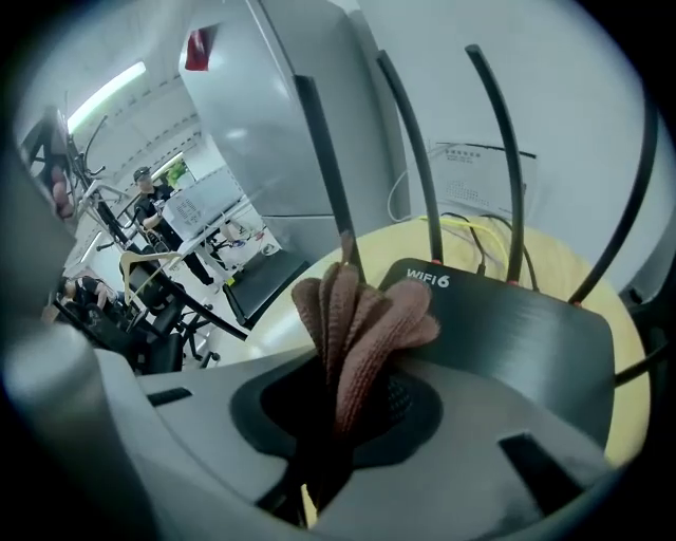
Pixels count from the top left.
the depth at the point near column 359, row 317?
8.4 cm
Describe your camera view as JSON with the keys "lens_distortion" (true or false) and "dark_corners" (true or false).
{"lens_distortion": true, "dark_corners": true}
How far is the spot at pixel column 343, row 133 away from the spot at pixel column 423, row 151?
43.9 cm
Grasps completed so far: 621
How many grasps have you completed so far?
621 grasps
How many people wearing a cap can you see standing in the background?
I can see one person standing in a cap.
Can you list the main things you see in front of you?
Router, round wooden table, grey fridge-like unit, office chairs, people
